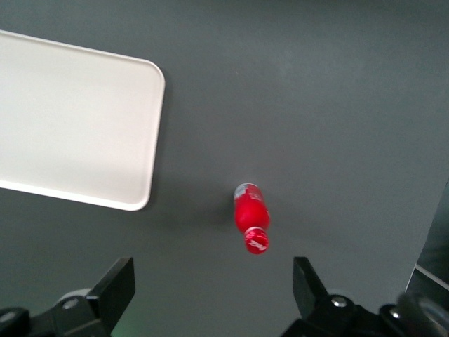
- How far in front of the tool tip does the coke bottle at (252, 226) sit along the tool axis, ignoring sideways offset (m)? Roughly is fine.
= 0.19
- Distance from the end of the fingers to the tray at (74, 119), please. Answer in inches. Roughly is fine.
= 17
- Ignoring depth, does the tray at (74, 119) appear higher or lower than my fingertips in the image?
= higher
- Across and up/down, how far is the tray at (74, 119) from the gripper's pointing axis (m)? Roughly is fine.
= left 0.26; up 0.10
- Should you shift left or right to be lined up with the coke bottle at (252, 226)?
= right
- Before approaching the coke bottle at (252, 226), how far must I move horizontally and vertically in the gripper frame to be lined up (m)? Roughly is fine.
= right 0.04; down 0.05
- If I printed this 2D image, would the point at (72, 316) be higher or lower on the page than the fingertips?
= lower
